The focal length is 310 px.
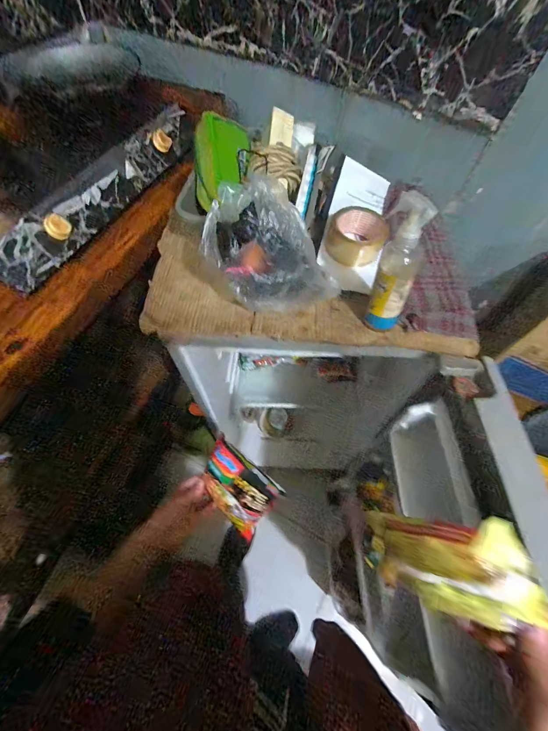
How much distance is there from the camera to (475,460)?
1.372ft

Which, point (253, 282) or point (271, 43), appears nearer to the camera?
point (253, 282)

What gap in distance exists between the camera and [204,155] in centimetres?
52.7

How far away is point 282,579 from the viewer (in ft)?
3.727

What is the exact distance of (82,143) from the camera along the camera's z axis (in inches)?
29.17

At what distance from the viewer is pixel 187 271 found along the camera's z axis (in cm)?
55.4

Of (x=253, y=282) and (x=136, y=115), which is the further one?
(x=136, y=115)

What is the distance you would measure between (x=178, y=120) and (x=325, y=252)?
0.707m

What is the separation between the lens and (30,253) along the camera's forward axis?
0.643 meters

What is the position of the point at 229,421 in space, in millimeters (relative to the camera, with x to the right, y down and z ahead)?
(-154, 193, 1062)

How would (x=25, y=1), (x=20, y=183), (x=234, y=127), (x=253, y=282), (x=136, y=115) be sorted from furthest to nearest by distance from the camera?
(x=25, y=1) > (x=136, y=115) > (x=20, y=183) > (x=234, y=127) > (x=253, y=282)

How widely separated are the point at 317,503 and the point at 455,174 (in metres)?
1.158

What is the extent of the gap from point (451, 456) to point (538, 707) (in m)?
0.259

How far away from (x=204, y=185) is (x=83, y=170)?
1.428 feet

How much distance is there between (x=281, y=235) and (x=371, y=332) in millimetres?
208

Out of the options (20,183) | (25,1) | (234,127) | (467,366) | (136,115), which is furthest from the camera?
(25,1)

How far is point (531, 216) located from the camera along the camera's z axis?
3.131ft

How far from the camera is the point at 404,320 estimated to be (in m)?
0.482

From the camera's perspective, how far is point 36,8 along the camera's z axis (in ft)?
3.192

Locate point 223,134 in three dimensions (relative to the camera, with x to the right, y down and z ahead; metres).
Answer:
(-0.088, -0.403, 0.542)

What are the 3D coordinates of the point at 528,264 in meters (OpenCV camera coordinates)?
(0.804, -0.319, 0.980)

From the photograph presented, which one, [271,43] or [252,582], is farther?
[252,582]

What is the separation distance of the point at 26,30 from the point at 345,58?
0.997m
